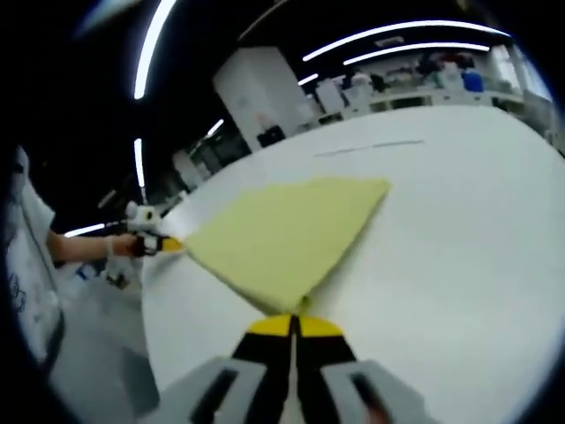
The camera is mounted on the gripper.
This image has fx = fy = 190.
How far is the point at 166,302 from the point at 139,164?
(A) 3.9 m
(B) 6.0 m
Answer: (B) 6.0 m
I need the actual distance from the point at 361,110 to the point at 245,297, not the on-screen one.
(A) 1.2 m
(B) 10.0 m
(C) 2.4 m
(D) 4.9 m
Answer: (C) 2.4 m
What's the range from the camera to the point at 361,110?
(A) 5.2 m
(B) 1.1 m
(C) 1.8 m
(D) 3.1 m
Answer: (C) 1.8 m
Answer this for the image: the point at 199,247 closer to the camera than the point at 255,74?
(A) No
(B) Yes
Answer: (B) Yes
How far into the scene is the point at 245,297, counting from the camera?
Answer: 0.2 m
Could you check if the point at 203,145 is closer to the camera than 3 m?
(A) Yes
(B) No
Answer: (B) No
Need to know the nearer one: the point at 139,164 or the point at 166,302.
(A) the point at 139,164
(B) the point at 166,302
Answer: (B) the point at 166,302
